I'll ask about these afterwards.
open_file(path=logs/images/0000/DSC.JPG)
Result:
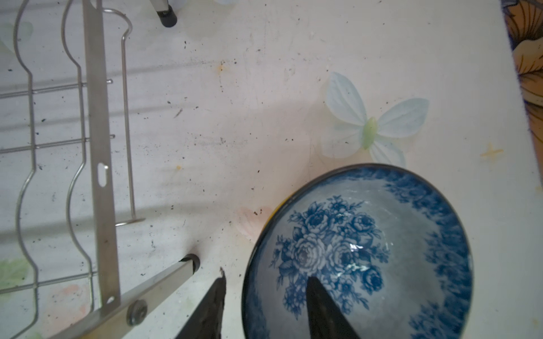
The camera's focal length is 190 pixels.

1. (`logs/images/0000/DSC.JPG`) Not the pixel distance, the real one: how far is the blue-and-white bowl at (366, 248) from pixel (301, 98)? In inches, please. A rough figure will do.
5
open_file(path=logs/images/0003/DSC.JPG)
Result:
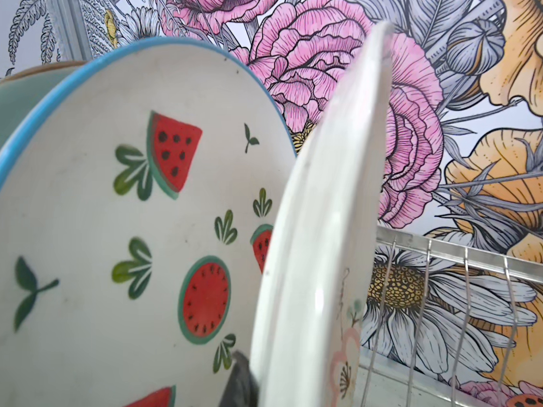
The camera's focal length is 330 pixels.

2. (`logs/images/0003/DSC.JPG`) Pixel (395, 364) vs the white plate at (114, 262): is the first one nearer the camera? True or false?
false
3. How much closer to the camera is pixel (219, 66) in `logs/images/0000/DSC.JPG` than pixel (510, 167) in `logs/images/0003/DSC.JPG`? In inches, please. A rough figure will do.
7
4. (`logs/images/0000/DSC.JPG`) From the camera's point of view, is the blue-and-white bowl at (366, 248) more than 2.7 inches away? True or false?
true
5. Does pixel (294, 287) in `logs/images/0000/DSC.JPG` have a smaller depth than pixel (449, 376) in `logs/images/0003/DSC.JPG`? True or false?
true
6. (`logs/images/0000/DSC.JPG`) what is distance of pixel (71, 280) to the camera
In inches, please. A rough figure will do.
7
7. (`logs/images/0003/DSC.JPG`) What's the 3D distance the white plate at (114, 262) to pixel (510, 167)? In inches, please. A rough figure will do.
16
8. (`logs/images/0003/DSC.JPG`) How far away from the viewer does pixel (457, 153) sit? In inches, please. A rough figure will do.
15
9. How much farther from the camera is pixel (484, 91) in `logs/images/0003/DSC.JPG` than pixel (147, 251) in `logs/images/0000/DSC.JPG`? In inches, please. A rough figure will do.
7
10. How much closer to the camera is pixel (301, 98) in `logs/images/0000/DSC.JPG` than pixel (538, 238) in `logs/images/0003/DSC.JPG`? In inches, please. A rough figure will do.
7
